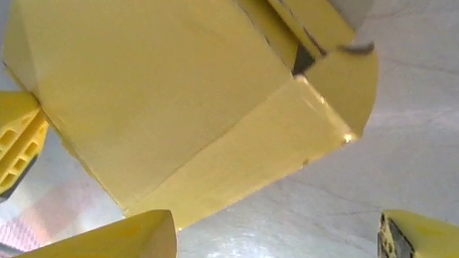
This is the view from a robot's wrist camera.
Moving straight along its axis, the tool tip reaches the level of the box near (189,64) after 7.7 centimeters.
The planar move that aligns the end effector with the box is 3.4 centimeters to the left and 1.0 centimeters up.
